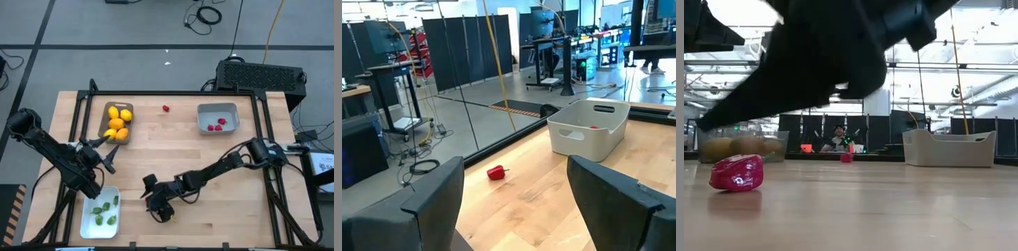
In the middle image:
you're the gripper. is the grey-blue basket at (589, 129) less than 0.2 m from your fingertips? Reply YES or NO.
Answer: NO
